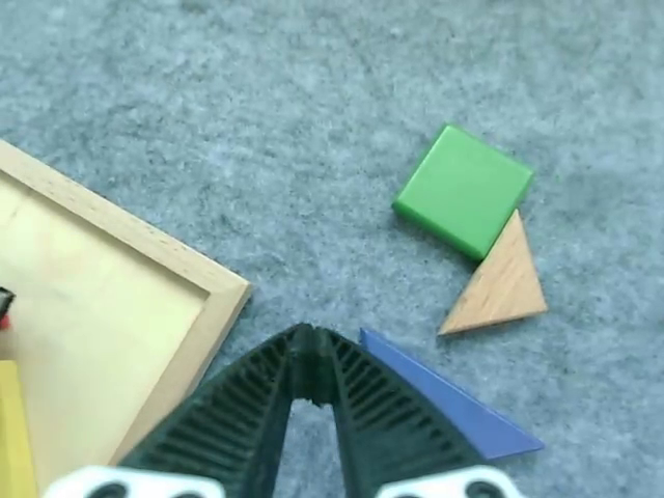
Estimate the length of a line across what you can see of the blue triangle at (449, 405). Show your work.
Real span ≈ 5.7 cm
Opposite edges: (363, 345), (519, 454)
Apparent span = √((519 − 363)² + (454 − 345)²) = 190 px
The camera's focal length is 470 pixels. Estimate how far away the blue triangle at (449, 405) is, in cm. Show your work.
Distance from the camera = focal length × real span ÷ apparent span = 470 × 5.7 ÷ 190 = 14.1 cm
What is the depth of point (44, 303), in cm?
16.3
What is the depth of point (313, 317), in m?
0.160
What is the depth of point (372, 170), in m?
0.170
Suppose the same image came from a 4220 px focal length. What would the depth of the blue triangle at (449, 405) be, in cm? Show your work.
Distance from the camera = focal length × real span ÷ apparent span = 4220 × 5.7 ÷ 190 = 126.6 cm
